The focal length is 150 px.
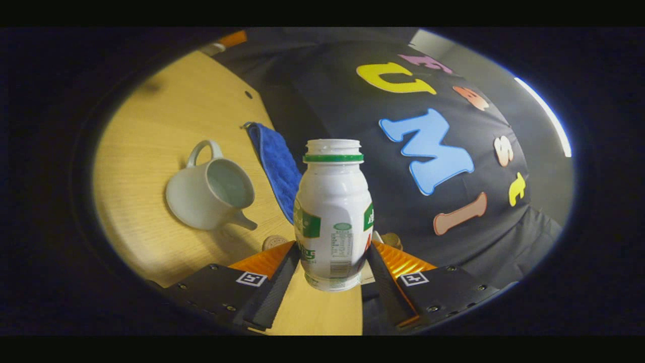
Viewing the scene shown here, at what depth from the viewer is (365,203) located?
0.10 metres

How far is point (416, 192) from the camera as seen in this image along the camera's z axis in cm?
48.2

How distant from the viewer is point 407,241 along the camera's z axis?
0.51 metres

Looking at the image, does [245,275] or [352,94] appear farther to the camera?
[352,94]

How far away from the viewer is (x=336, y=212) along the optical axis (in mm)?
98

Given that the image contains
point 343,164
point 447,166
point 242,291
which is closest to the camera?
point 242,291

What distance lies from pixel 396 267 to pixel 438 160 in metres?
0.58

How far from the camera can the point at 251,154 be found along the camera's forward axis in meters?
0.32

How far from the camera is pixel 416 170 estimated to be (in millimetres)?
470

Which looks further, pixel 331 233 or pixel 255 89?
pixel 255 89

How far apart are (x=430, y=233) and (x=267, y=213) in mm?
617

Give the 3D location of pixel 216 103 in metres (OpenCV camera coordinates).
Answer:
(-0.271, -0.262, 0.230)

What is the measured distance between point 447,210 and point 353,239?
2.055ft

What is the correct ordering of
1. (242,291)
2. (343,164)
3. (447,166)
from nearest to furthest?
1. (242,291)
2. (343,164)
3. (447,166)

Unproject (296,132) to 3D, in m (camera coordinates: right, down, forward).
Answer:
(-0.096, -0.253, 0.508)

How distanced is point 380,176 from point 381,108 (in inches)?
11.82

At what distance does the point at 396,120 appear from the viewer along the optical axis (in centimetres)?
45.2

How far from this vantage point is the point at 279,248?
0.412ft

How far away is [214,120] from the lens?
21.9 cm

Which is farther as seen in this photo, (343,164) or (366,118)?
(366,118)

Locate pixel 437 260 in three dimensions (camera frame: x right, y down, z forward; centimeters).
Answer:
(55.8, 36.9, 49.1)

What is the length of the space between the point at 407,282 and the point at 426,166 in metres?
0.56

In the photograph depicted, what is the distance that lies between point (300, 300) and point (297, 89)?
78.9 cm
